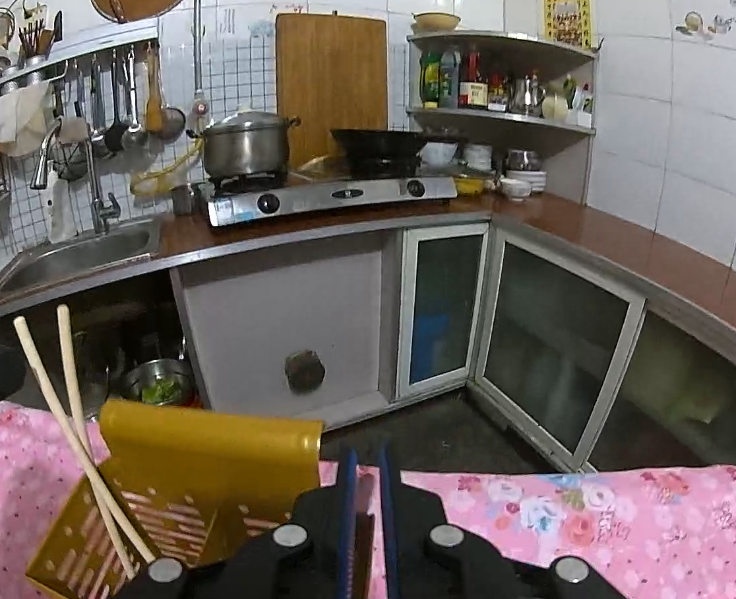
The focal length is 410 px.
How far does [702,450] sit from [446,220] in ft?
2.992

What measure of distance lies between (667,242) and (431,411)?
1.040m

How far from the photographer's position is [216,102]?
121.8 centimetres

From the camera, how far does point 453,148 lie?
1.533 m

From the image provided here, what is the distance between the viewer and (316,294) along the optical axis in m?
1.110

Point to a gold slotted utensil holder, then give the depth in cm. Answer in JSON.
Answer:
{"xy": [179, 499], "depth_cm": 16.3}

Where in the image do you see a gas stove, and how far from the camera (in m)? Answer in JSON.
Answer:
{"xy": [331, 192], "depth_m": 1.020}

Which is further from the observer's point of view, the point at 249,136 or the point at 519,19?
the point at 519,19

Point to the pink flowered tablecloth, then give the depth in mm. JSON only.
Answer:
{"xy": [595, 545], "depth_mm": 240}

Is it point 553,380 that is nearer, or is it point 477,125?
point 553,380

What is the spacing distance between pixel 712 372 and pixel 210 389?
1267 millimetres

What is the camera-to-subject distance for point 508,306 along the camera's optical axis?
4.028 feet

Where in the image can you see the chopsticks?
(67, 393)

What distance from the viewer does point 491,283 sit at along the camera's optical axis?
1.251 metres

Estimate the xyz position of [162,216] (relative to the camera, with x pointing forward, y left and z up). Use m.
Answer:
(1.202, 0.670, 0.288)

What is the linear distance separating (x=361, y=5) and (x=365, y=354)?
1325mm

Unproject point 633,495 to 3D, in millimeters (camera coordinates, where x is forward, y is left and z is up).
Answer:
(278, -243, -168)

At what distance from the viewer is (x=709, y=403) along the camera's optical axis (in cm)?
65.2

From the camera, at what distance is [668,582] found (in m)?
0.193

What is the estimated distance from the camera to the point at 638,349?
2.662ft

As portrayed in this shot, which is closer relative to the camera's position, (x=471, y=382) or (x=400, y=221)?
(x=400, y=221)

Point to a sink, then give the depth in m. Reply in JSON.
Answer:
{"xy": [80, 254], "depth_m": 0.911}
